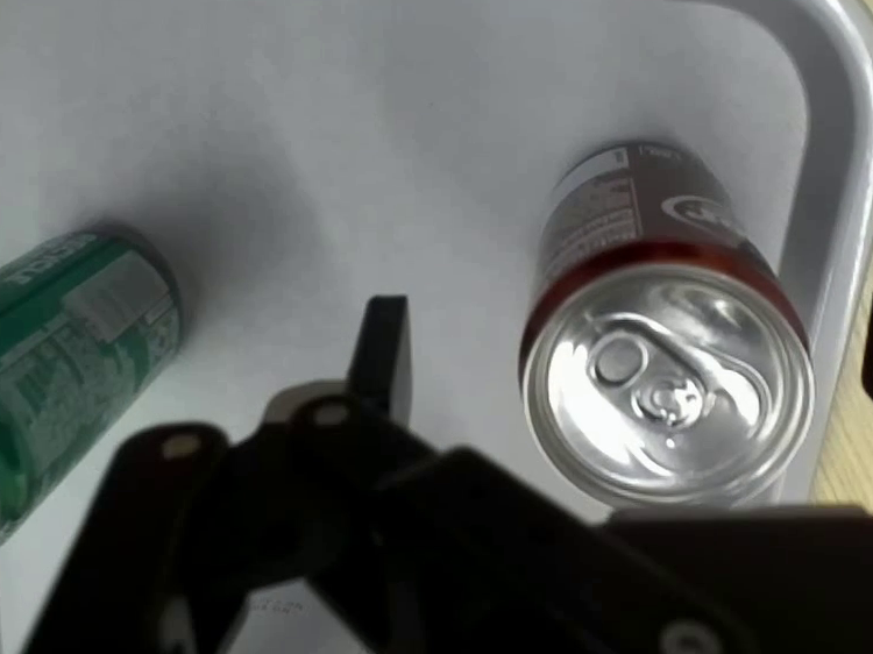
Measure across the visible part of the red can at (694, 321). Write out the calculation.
Real span ≈ 5.0 cm
Endpoints: (528, 323), (800, 320)
Apparent span = √((800 - 528)² + (323 - 320)²) = 272 px
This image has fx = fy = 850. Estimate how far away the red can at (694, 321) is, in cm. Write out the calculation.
Distance = focal length · real span / apparent span = 850 · 5.0 / 272 = 15.6 cm
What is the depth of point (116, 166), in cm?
26.5
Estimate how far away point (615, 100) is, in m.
0.241
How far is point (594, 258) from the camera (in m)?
0.161
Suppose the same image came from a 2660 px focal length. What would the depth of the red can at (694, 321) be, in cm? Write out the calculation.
Distance = focal length · real span / apparent span = 2660 · 5.0 / 272 = 48.9 cm
